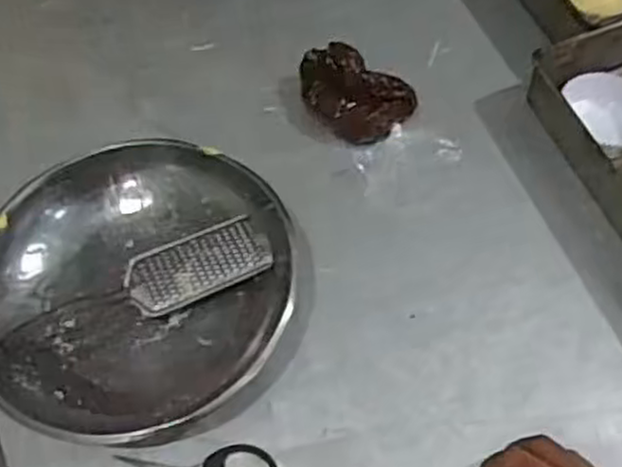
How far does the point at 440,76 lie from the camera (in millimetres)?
691

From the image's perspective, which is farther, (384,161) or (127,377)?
(384,161)

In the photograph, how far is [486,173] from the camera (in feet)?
2.088

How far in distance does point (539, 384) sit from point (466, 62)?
0.309 m

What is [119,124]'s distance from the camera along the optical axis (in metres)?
0.680

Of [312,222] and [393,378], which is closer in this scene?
[393,378]

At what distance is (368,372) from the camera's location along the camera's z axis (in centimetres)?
56.6

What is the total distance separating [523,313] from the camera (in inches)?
23.04

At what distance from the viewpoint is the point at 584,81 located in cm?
65.2

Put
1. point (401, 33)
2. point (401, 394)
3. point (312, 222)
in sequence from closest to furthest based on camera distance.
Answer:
point (401, 394) < point (312, 222) < point (401, 33)

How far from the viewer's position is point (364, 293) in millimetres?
597

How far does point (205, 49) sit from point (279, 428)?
37.9 cm

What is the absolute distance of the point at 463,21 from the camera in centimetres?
72.3

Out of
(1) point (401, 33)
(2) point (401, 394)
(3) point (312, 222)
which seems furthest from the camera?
(1) point (401, 33)

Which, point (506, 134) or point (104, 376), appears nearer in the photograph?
point (104, 376)

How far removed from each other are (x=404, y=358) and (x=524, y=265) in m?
0.127

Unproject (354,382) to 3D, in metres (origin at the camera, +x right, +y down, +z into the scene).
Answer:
(0.033, 0.112, 0.563)

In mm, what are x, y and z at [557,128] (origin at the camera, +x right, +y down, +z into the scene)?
(213, -91, 635)

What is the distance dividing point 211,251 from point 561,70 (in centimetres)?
33.9

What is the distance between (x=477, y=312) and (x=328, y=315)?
120mm

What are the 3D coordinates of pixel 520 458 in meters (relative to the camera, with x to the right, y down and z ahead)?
(0.132, 0.143, 0.465)

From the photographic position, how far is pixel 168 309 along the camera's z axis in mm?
600

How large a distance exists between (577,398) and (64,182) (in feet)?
1.428
